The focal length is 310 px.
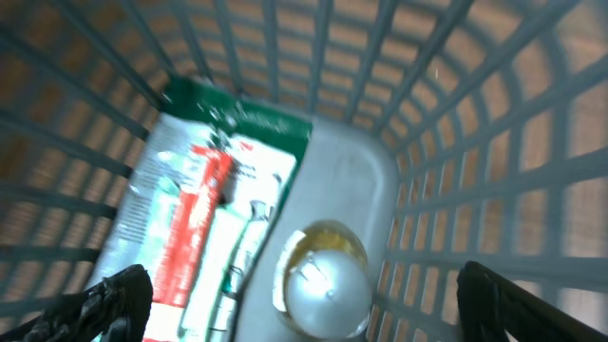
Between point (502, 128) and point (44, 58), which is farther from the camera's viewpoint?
point (44, 58)

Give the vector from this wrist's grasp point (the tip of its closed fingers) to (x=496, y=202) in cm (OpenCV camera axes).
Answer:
(9.0, -1.9, 4.7)

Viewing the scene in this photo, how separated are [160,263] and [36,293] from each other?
0.078 meters

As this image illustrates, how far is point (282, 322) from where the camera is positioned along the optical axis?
0.253m

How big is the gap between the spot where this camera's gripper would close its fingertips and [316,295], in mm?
17

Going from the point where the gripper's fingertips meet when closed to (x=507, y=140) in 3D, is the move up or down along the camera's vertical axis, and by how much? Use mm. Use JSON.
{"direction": "up", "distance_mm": 49}

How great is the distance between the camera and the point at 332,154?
289mm

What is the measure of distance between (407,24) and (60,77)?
20.6 centimetres

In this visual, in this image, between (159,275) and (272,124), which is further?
(272,124)

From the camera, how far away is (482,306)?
0.079m

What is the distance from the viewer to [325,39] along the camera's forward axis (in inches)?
7.90

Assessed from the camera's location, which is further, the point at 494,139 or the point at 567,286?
the point at 494,139

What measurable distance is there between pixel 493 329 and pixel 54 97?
24.0 centimetres

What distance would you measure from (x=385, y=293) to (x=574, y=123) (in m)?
0.168

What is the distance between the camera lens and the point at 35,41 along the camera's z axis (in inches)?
6.47

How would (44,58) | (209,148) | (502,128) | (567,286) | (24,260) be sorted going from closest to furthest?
(567,286) < (502,128) < (44,58) < (24,260) < (209,148)

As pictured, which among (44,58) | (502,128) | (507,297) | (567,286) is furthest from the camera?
(44,58)

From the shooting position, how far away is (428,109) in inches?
8.16

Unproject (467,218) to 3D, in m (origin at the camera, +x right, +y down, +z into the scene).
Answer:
(0.086, 0.024, 0.161)

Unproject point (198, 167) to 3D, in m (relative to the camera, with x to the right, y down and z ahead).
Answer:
(-0.088, -0.003, 0.253)

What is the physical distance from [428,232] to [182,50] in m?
0.229

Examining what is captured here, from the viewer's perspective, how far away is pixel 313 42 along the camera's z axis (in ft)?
0.676

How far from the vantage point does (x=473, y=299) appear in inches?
3.26

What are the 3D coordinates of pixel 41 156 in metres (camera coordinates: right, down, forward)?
(-0.160, -0.009, 0.185)

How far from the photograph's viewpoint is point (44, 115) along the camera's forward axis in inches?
7.09

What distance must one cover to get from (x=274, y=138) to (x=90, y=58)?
0.483 feet

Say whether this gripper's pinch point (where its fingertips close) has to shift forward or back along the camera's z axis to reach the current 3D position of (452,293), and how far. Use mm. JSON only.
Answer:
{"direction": "forward", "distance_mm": 62}
